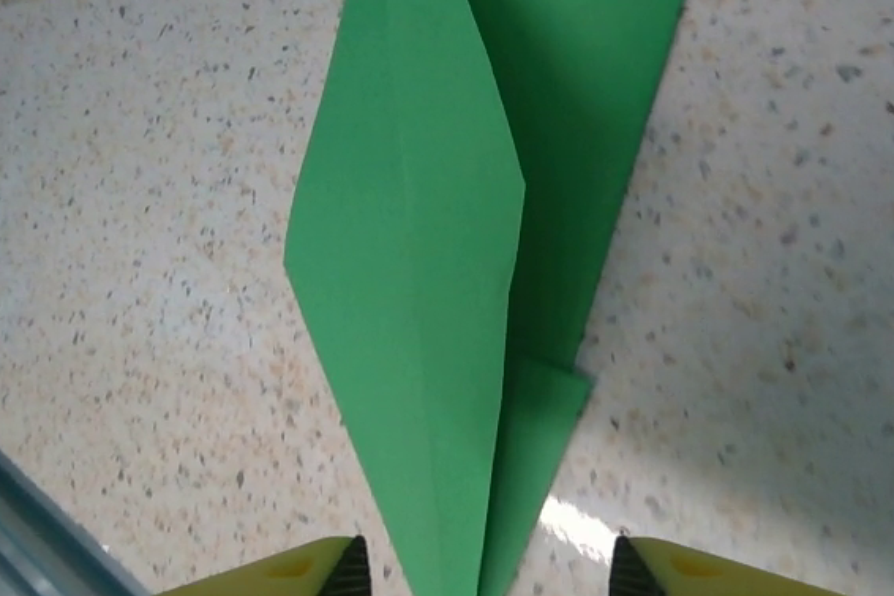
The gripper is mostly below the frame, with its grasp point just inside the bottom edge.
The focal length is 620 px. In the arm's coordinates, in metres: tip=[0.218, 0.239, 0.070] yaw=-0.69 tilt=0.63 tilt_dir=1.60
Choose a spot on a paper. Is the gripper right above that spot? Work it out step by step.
Paper: pixel (490, 75)
Where the gripper would land: (602, 480)
Gap right in the image ≈ -0.024 m
Gap up in the image ≈ 0.100 m
Image right, in the arm's axes = (cos(yaw), sin(yaw)) = (cos(-0.69), sin(-0.69)) = (0.771, -0.637)
Image up, in the arm's axes = (-sin(yaw), cos(yaw)) = (0.637, 0.771)
Move = gap right × image right + gap up × image up = -0.024 × (0.771, -0.637) + 0.100 × (0.637, 0.771) = (0.045, 0.092) m
New position = tip + move = (0.218, 0.239) + (0.045, 0.092) = (0.263, 0.331) m
Distance to move = √(0.045² + 0.092²) = 0.102 m
Lined up (within 0.02 m)? 0.102 ≥ 0.02, so no
